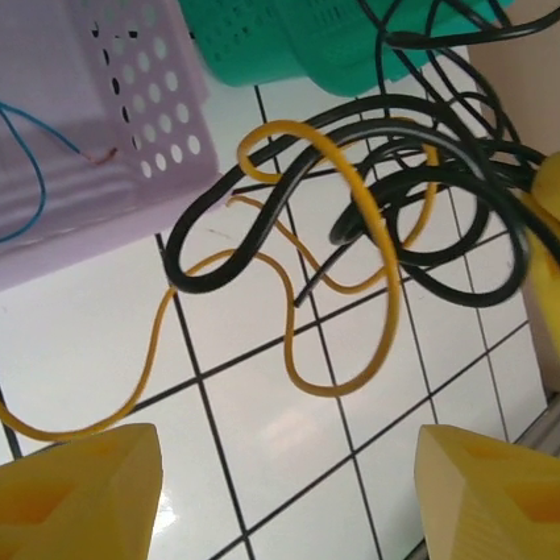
Side offset from my fingertips to the purple basket at (125, 98) in cm? Format: JSON Positive means right.
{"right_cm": -8.0}
How far should I advance the hand so its fingertips are level with the purple basket at (125, 98) in cm? Format: JSON
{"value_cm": 19.8}
